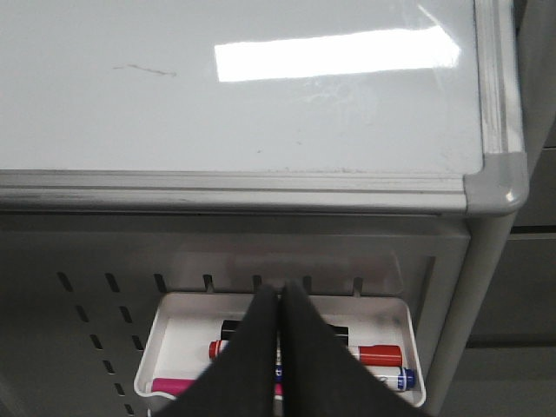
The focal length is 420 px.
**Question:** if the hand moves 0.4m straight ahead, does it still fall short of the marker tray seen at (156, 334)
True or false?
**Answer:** False.

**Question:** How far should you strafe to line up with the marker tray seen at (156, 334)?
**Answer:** 0.094m to the left.

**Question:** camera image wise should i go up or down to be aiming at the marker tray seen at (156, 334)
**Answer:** Down.

